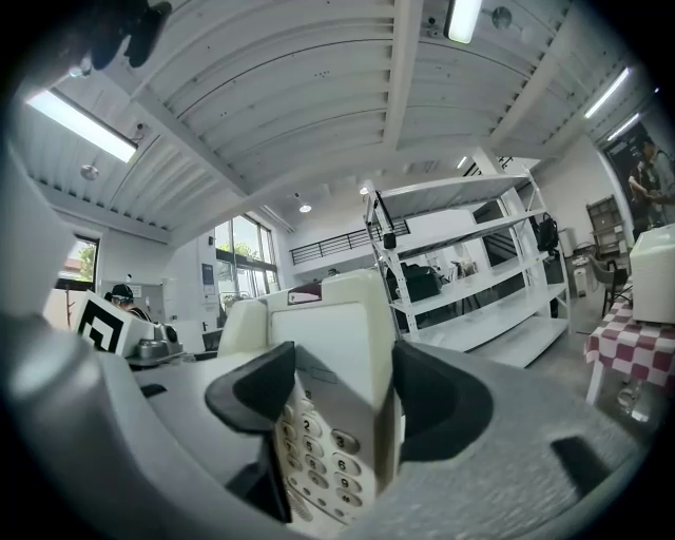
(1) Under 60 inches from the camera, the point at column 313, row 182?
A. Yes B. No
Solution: B. No
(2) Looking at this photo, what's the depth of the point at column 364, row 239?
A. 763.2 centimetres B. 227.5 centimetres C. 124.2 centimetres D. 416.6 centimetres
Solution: A. 763.2 centimetres
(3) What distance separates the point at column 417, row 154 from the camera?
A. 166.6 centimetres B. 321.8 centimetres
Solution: A. 166.6 centimetres
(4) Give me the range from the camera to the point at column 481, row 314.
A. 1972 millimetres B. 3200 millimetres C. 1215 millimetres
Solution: C. 1215 millimetres
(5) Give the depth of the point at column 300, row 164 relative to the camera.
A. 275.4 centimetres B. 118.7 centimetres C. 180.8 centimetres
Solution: C. 180.8 centimetres
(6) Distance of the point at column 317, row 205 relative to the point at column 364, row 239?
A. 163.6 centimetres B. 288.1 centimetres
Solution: B. 288.1 centimetres
